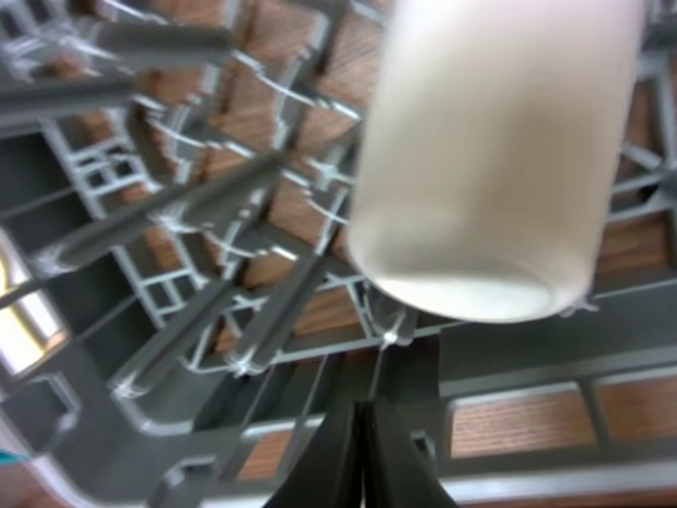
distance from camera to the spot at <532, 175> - 87 millimeters
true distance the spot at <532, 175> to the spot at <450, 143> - 17 millimeters
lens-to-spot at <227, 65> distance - 198 millimeters
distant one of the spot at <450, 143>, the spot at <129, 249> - The spot at <129, 249>
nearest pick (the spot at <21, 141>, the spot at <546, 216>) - The spot at <546, 216>
